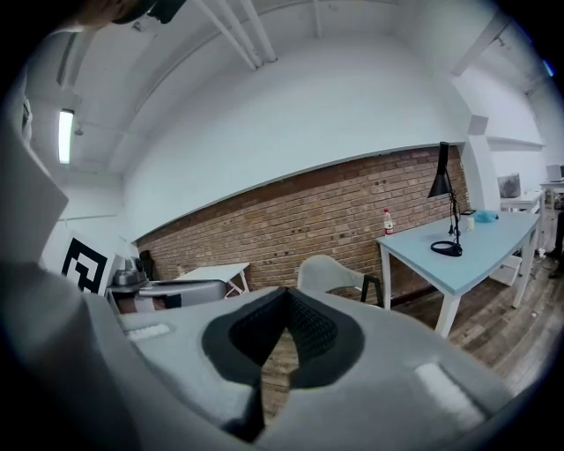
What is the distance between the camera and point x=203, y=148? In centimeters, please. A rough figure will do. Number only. 115
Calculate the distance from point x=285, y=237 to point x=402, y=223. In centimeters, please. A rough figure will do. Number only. 103
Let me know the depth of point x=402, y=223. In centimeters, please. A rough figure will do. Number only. 91
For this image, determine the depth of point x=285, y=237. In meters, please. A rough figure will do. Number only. 1.18
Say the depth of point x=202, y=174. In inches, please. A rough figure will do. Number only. 47
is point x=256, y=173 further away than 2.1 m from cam No
